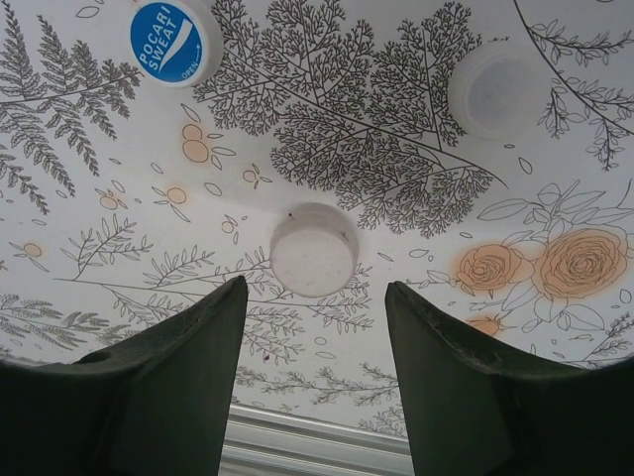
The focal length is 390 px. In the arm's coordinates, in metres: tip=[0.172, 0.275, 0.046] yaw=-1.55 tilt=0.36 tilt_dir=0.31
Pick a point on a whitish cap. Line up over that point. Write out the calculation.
Whitish cap: at (314, 249)
Where the gripper would land: (321, 251)
Error right in the picture ≈ -0.003 m
Error up in the picture ≈ 0.000 m
Picture right, in the arm's axes = (cos(yaw), sin(yaw)) = (cos(-1.55), sin(-1.55)) = (0.021, -1.000)
Picture up, in the arm's axes = (-sin(yaw), cos(yaw)) = (1.000, 0.021)
Move = error right * picture right + error up * picture up = -0.003 * (0.021, -1.000) + 0.000 * (1.000, 0.021) = (0.000, 0.003) m
Goal = tip + move = (0.172, 0.275) + (0.000, 0.003) = (0.172, 0.278) m
Distance to move = sqrt(0.000^2 + 0.003^2) = 0.003 m
Lined up already (within 0.02 m)? 0.003 < 0.02, so yes
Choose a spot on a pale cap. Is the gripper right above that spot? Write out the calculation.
Pale cap: at (495, 90)
Where the gripper would land: (321, 251)
Error right in the picture ≈ 0.063 m
Error up in the picture ≈ 0.066 m
Picture right, in the arm's axes = (cos(yaw), sin(yaw)) = (cos(-1.55), sin(-1.55)) = (0.021, -1.000)
Picture up, in the arm's axes = (-sin(yaw), cos(yaw)) = (1.000, 0.021)
Move = error right * picture right + error up * picture up = 0.063 * (0.021, -1.000) + 0.066 * (1.000, 0.021) = (0.067, -0.062) m
Goal = tip + move = (0.172, 0.275) + (0.067, -0.062) = (0.239, 0.213) m
Distance to move = sqrt(0.067^2 + (-0.062)^2) = 0.091 m
Lined up (within 0.02 m)? 0.091 >= 0.02, so no
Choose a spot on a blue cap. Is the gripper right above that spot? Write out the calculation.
Blue cap: at (167, 42)
Where the gripper would land: (321, 251)
Error right in the picture ≈ -0.050 m
Error up in the picture ≈ 0.082 m
Picture right, in the arm's axes = (cos(yaw), sin(yaw)) = (cos(-1.55), sin(-1.55)) = (0.021, -1.000)
Picture up, in the arm's axes = (-sin(yaw), cos(yaw)) = (1.000, 0.021)
Move = error right * picture right + error up * picture up = -0.050 * (0.021, -1.000) + 0.082 * (1.000, 0.021) = (0.081, 0.052) m
Goal = tip + move = (0.172, 0.275) + (0.081, 0.052) = (0.253, 0.327) m
Distance to move = sqrt(0.081^2 + 0.052^2) = 0.096 m
Lined up (within 0.02 m)? 0.096 >= 0.02, so no
